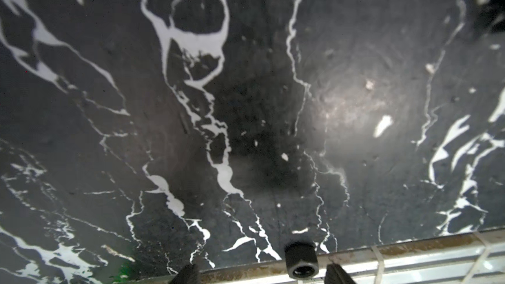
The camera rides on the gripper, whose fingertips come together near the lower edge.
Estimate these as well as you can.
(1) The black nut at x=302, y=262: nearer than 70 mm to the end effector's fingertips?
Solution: Yes
